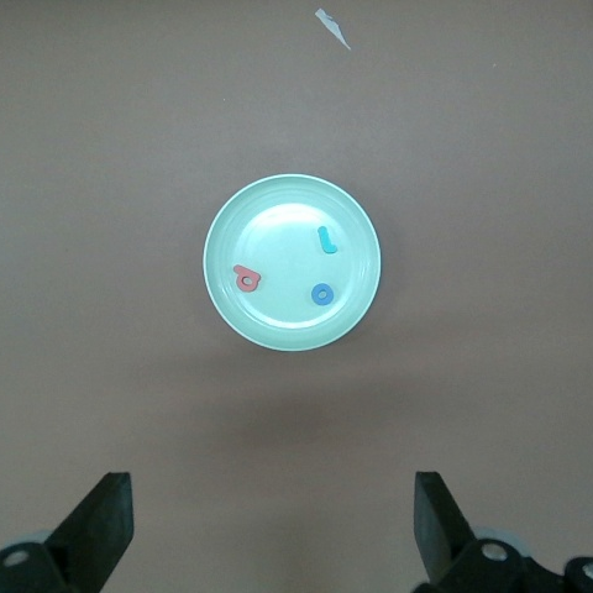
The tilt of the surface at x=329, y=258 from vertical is 88°.
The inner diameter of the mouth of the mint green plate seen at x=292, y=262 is 18.5 cm.
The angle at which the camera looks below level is 83°.
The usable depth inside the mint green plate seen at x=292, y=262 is 2.0 cm.
